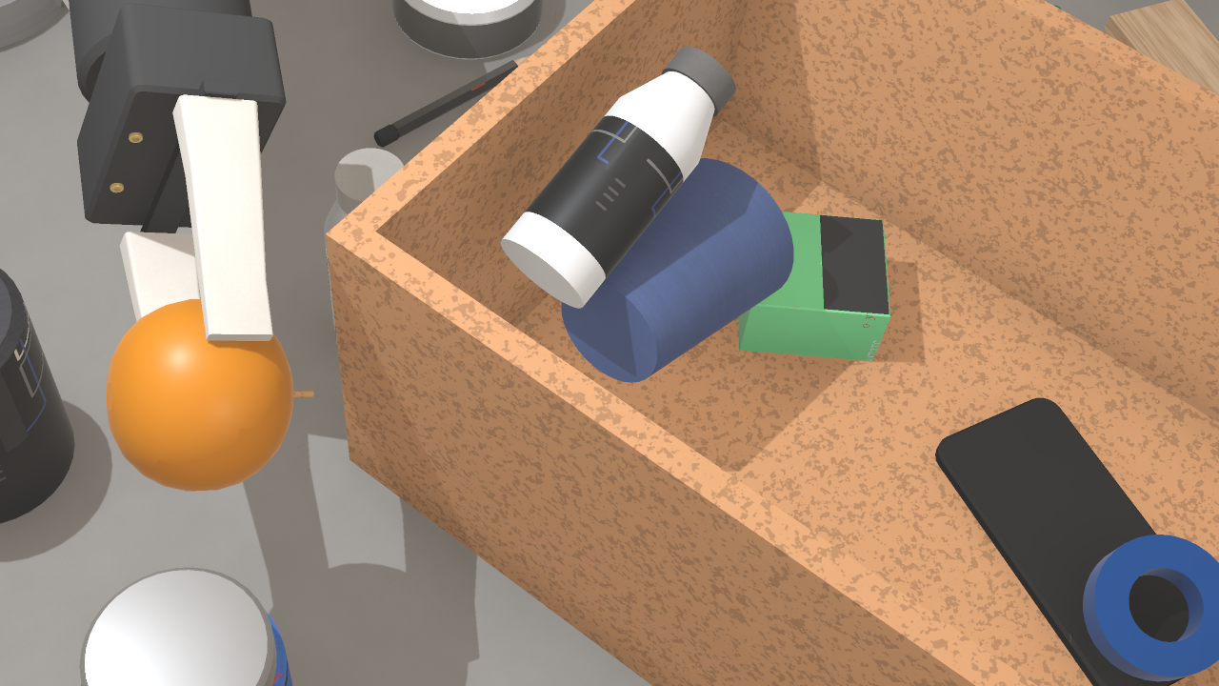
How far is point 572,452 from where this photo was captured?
0.575 metres

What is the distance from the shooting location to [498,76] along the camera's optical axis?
2.809 ft

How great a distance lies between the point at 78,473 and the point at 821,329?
1.156 feet

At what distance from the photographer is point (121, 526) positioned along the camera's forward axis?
696 millimetres

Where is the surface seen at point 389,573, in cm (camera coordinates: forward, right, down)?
(69.4, -9.8, 10.2)

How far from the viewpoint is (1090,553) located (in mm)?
717

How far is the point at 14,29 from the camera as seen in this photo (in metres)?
0.839

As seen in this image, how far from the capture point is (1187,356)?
0.758 m

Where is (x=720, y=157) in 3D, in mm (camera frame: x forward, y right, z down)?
(844, 60, -100)

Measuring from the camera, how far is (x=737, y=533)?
0.537m

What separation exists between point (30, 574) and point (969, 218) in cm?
47.6

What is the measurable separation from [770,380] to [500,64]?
24.7cm

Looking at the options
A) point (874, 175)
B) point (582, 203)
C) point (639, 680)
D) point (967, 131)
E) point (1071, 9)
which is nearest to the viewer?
point (582, 203)

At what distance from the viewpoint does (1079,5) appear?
0.940m

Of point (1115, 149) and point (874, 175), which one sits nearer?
point (1115, 149)

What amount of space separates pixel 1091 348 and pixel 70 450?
498 millimetres

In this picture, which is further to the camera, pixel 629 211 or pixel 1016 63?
pixel 1016 63
